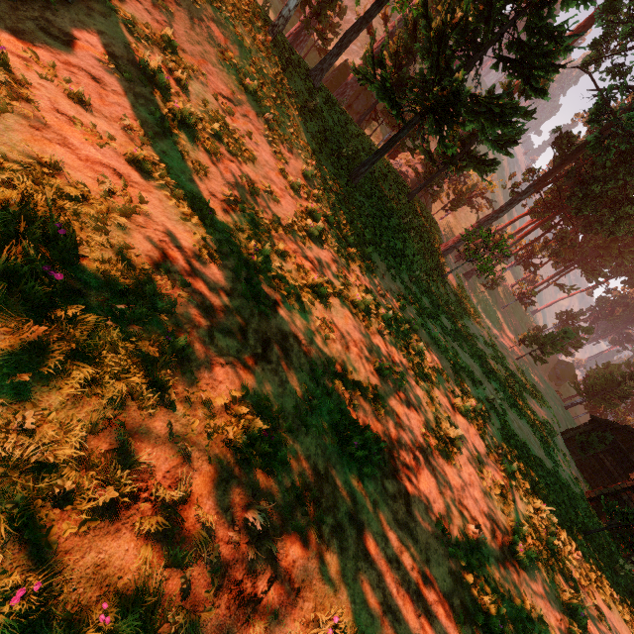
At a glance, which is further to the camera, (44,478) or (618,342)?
(618,342)

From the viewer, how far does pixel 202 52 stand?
10656 mm

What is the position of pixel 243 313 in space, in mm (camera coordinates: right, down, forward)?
(-1307, -61, 5613)

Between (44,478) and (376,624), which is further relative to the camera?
(376,624)

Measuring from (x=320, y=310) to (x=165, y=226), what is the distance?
4.17 meters

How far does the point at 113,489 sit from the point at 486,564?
26.9ft

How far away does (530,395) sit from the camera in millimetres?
24719

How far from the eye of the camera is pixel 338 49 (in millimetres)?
17266

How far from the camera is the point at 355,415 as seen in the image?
6.59 meters

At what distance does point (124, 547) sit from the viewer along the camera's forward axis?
95.6 inches

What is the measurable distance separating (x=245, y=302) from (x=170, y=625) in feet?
14.3

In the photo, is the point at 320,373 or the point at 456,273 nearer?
the point at 320,373

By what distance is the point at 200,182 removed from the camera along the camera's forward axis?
7488mm

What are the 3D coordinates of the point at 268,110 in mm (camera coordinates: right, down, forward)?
(-1955, -8404, 12898)

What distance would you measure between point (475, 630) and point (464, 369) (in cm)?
1088

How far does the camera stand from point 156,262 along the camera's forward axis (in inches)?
182

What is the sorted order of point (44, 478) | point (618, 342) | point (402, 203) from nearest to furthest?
point (44, 478) → point (402, 203) → point (618, 342)

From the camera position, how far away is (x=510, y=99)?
68.7 ft

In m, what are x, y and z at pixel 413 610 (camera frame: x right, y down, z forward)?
(1.44, 4.37, 4.72)

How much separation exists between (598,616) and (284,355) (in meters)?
13.0

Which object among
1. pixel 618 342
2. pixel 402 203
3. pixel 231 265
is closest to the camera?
pixel 231 265

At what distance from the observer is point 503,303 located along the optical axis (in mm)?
52969

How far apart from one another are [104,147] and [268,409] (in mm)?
5288
